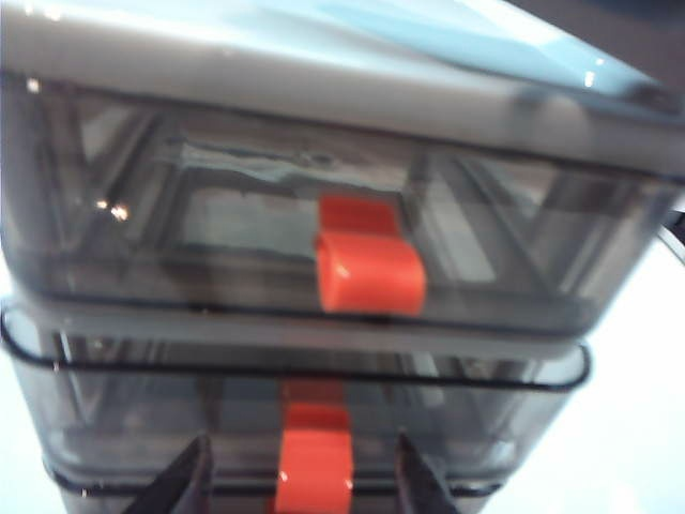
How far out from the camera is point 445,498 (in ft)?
0.26

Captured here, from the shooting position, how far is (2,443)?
0.577 ft

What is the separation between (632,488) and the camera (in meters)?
0.21

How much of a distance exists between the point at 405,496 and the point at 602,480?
17.1cm

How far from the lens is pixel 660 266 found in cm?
38.5

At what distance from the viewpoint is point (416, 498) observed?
7.9 cm

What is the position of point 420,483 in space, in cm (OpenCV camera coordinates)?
(1.1, 3.8, 8.2)

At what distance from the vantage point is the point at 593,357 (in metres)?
0.28

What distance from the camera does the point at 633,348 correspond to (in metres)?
0.29

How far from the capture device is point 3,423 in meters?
0.18

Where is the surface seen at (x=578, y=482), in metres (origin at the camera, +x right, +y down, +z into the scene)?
(0.097, 0.095, 0.208)

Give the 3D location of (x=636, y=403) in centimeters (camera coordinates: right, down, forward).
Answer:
(14.8, 7.5, 25.4)

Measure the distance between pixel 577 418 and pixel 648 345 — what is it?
3.72 inches

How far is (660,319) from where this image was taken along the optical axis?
323 mm
